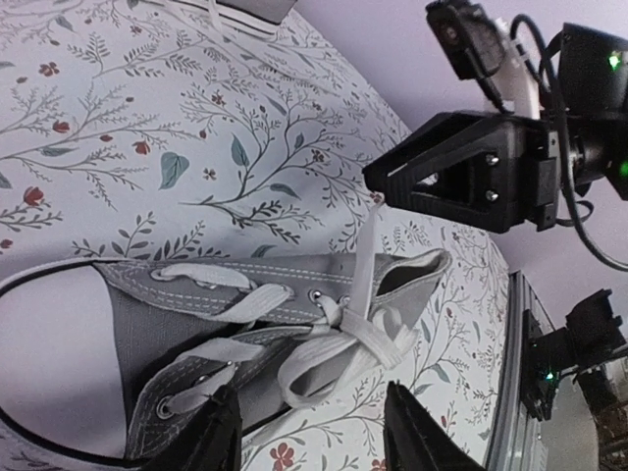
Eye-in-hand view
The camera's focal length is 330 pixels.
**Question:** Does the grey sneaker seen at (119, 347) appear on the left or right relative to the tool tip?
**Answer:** Left

